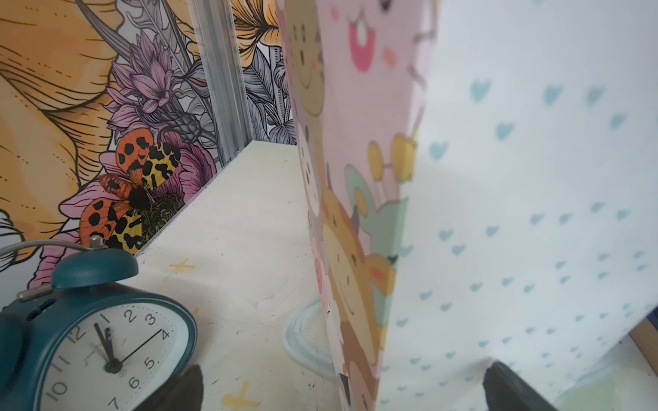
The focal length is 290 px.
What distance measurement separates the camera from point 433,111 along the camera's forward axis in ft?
0.135

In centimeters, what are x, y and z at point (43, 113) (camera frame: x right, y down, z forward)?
(-23.4, -7.0, 25.7)

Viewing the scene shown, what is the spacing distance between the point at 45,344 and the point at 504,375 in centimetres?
18.0

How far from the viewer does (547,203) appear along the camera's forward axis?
0.055 meters

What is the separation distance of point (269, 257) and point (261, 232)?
41mm

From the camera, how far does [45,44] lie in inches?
10.02

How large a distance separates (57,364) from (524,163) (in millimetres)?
196

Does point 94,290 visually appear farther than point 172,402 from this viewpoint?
Yes

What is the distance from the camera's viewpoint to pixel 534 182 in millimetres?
51

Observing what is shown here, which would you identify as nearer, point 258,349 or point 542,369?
point 542,369

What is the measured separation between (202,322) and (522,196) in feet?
0.782

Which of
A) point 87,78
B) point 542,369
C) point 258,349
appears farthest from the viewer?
point 87,78

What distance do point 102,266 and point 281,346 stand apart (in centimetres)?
11.9

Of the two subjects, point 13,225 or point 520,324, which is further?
point 13,225

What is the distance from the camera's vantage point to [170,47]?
1.205 ft

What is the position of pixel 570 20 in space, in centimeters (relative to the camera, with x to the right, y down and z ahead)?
(3.3, -2.3, 3.8)

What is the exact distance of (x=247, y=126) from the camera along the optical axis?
486mm

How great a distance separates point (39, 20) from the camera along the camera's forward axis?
9.84 inches

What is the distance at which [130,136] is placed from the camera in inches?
13.04

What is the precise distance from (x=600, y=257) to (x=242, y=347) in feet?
0.694

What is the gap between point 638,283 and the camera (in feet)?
0.263

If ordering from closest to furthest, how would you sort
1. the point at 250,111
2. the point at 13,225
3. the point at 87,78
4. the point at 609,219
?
1. the point at 609,219
2. the point at 13,225
3. the point at 87,78
4. the point at 250,111

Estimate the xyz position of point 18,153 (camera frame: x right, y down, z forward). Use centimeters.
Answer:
(-24.1, -3.7, 24.3)
